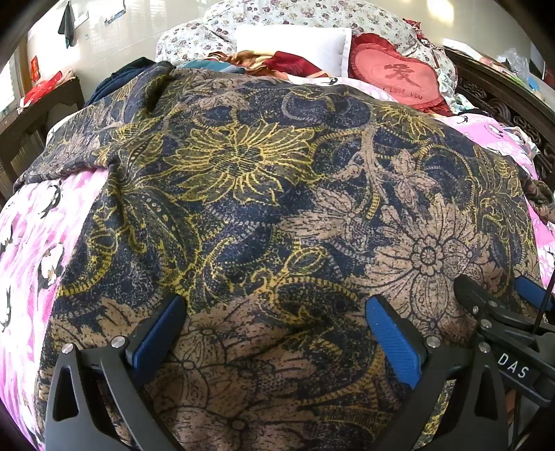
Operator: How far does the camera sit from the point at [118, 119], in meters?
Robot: 0.163 meters.
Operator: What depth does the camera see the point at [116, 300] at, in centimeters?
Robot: 8.1 centimeters.
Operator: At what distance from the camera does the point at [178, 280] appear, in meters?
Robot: 0.103 meters.
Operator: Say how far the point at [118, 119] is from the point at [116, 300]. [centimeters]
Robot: 20.5 centimeters.
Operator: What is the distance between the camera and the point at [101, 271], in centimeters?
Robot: 8.4 centimeters.
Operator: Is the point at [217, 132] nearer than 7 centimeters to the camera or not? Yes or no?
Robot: No.
